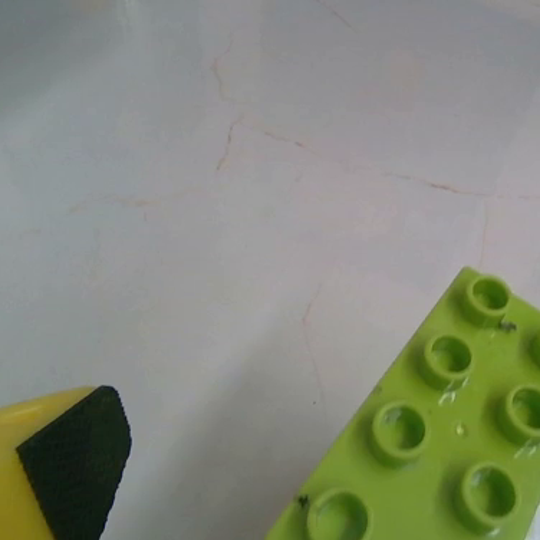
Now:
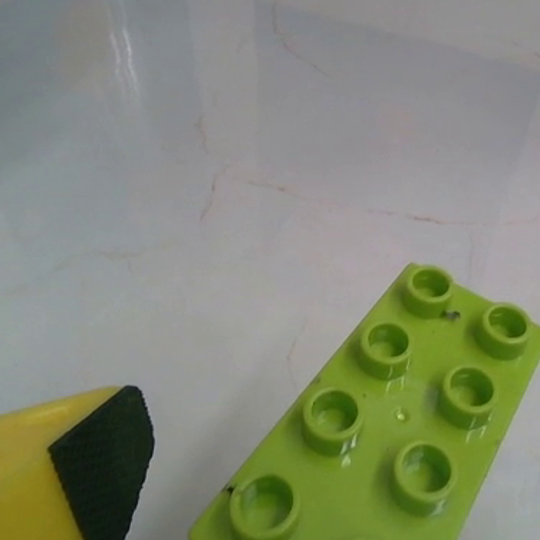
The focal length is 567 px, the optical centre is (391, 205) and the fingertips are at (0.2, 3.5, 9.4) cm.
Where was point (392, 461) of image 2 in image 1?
[459, 480]
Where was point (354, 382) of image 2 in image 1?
[418, 396]
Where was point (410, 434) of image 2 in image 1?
[471, 450]
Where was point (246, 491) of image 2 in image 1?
[322, 508]
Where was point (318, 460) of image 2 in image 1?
[383, 472]
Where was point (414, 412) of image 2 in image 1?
[472, 427]
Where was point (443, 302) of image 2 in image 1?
[501, 314]
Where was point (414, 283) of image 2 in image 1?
[474, 293]
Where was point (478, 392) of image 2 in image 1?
[534, 410]
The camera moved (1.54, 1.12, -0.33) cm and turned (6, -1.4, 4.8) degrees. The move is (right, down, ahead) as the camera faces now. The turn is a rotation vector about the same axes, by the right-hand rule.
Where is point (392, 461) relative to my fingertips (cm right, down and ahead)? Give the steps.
In image 1: (459, 480)
Lens distortion: small
With the camera's turn undone = (459, 480) rotated by (-6, 1.4, -4.8) degrees = (504, 551)
Shift in x = 504 − 392 = 112 px
Pixels from centre = 504 − 391 = 113 px
Depth = (focal length × move right − pixels from centre × move ahead) ÷ shift = (567 × 1.54 − 113 × (-0.33)) ÷ 112 = (873.18 − (-37.29)) ÷ 112 = 910.47 ÷ 112 = 8.1 cm
Right of the camera = (x − centre x) × depth ÷ focal length = (392 − 391) × 8.1 ÷ 567 = 0.0 cm
Down from the camera = (y − centre y) × depth ÷ focal length = (461 − 205) × 8.1 ÷ 567 = 3.7 cm
From the fingertips = (right, down, depth) − fingertips = (0.0, 3.7, 8.1) − (0.2, 3.5, 9.4) = (-0.2, 0.2, -1.3) cm
Between the fingers? yes
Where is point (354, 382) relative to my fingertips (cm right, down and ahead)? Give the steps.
In image 1: (418, 396)
Lens distortion: small
With the camera's turn undone = (418, 396) rotated by (-6, 1.4, -4.8) degrees = (452, 461)
Shift in x = 452 − 354 = 98 px
Pixels from centre = 452 − 391 = 61 px
Depth = (focal length × move right − pixels from centre × move ahead) ÷ shift = (567 × 1.54 − 61 × (-0.33)) ÷ 98 = (873.18 − (-20.13)) ÷ 98 = 893.31 ÷ 98 = 9.1 cm
Right of the camera = (x − centre x) × depth ÷ focal length = (354 − 391) × 9.1 ÷ 567 = -0.6 cm
Down from the camera = (y − centre y) × depth ÷ focal length = (382 − 205) × 9.1 ÷ 567 = 2.8 cm
From the fingertips = (right, down, depth) − fingertips = (-0.6, 2.8, 9.1) − (0.2, 3.5, 9.4) = (-0.8, -0.7, -0.3) cm
Between the fingers? yes
